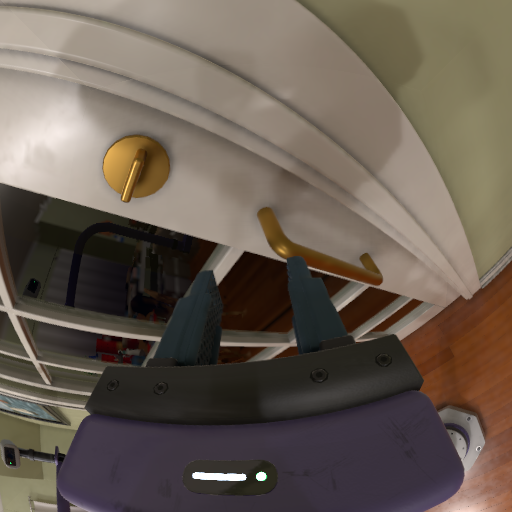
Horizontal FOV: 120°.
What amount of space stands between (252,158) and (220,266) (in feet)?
0.435

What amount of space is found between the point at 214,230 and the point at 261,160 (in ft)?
0.257

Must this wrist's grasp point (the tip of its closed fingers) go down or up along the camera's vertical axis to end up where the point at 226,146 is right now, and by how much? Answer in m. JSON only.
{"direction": "up", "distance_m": 0.097}

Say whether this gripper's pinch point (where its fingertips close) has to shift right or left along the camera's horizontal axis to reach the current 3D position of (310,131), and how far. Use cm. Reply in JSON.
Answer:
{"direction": "right", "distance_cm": 3.4}

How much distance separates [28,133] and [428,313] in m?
1.129

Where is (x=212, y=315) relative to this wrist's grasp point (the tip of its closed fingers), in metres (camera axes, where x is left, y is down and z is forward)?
(0.022, 0.015, -0.023)

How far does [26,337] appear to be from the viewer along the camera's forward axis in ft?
0.937

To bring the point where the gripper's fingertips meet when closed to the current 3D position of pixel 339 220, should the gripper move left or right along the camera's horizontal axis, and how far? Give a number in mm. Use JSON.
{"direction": "right", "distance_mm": 93}

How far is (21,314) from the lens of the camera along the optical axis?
23.7 centimetres

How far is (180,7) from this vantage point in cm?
6.6

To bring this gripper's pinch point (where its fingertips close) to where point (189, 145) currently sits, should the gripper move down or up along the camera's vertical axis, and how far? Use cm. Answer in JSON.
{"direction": "up", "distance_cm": 9.5}

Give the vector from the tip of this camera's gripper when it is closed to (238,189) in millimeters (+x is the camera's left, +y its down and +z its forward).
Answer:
(13, -72, 43)

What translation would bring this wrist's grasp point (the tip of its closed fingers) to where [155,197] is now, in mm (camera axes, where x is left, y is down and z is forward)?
(78, -64, 27)

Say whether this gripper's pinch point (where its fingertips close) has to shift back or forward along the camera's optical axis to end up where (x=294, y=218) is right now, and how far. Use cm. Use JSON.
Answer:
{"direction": "forward", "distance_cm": 8.4}

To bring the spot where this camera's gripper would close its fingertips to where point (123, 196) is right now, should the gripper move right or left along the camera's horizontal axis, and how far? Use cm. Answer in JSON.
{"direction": "left", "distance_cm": 8.8}

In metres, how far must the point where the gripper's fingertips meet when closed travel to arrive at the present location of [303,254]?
0.064

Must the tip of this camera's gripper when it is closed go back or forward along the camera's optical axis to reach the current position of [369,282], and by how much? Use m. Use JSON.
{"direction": "forward", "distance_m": 0.116}

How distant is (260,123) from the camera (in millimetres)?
118

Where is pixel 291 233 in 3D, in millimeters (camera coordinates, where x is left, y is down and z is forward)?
(-37, -23, 251)

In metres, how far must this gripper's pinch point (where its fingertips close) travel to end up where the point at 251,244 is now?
0.100
